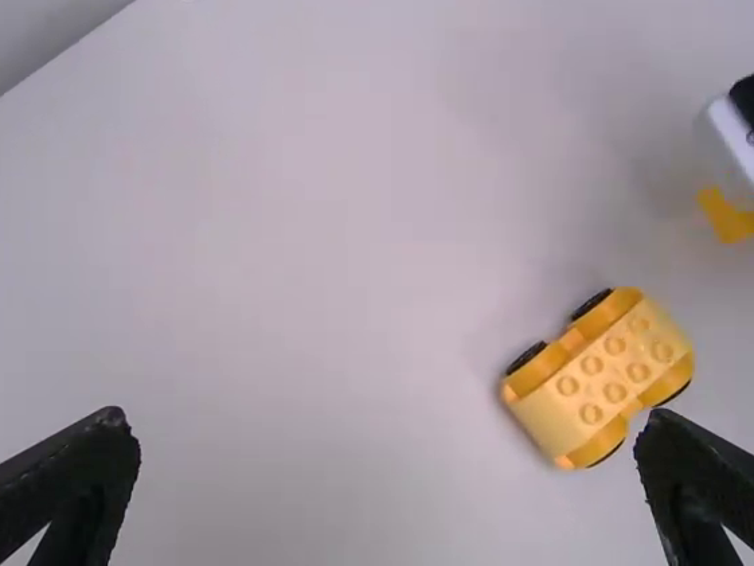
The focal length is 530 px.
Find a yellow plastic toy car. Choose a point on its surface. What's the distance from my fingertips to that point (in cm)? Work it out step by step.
Where the fingertips would meet: pixel (383, 438), depth ≈ 9.5 cm
Yellow plastic toy car: pixel (621, 360), depth ≈ 25.2 cm
Ahead = object depth - fingertip depth = 25.2 - 9.5 = 15.7 cm
Right of the fingertips ≈ 11.6 cm
Down from the fingertips ≈ 2.0 cm
Straight-line distance = √(ahead² + right² + down²) = √(15.7² + 11.6² + 2.0²) = 19.6 cm
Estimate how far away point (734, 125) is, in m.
0.188
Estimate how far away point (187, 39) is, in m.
0.364
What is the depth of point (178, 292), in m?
0.307
